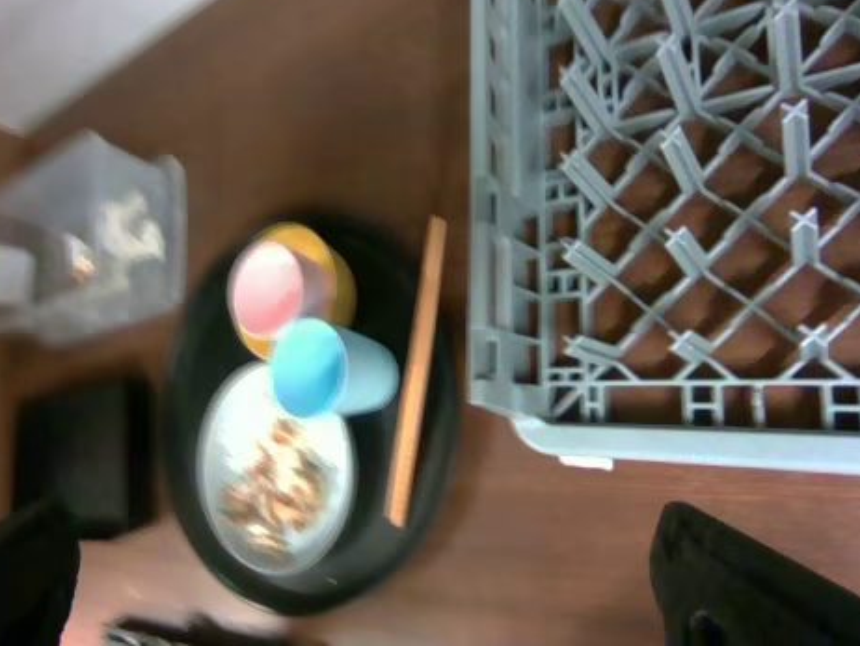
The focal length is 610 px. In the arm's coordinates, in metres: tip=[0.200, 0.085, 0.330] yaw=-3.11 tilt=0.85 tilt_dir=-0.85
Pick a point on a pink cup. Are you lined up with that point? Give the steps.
Pink cup: at (278, 291)
Spot straight below the gripper: (682, 455)
Gap right in the image ≈ -0.297 m
Gap up in the image ≈ 0.129 m
Image right, in the arm's axes = (cos(yaw), sin(yaw)) = (cos(-3.11), sin(-3.11)) = (-1.000, -0.032)
Image up, in the arm's axes = (-sin(yaw), cos(yaw)) = (0.032, -1.000)
Move = gap right × image right + gap up × image up = -0.297 × (-1.000, -0.032) + 0.129 × (0.032, -1.000) = (0.301, -0.119) m
New position = tip + move = (0.200, 0.085) + (0.301, -0.119) = (0.501, -0.034) m
Length of the move = √(0.301² + (-0.119)²) = 0.324 m
Lined up (within 0.02 m)? 0.324 ≥ 0.02, so no
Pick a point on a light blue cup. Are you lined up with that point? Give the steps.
Light blue cup: at (335, 373)
Spot straight below the gripper: (682, 455)
Gap right in the image ≈ -0.240 m
Gap up in the image ≈ 0.058 m
Image right, in the arm's axes = (cos(yaw), sin(yaw)) = (cos(-3.11), sin(-3.11)) = (-1.000, -0.032)
Image up, in the arm's axes = (-sin(yaw), cos(yaw)) = (0.032, -1.000)
Move = gap right × image right + gap up × image up = -0.240 × (-1.000, -0.032) + 0.058 × (0.032, -1.000) = (0.242, -0.050) m
New position = tip + move = (0.200, 0.085) + (0.242, -0.050) = (0.442, 0.035) m
Length of the move = √(0.242² + (-0.050)²) = 0.247 m
Lined up (within 0.02 m)? 0.247 ≥ 0.02, so no
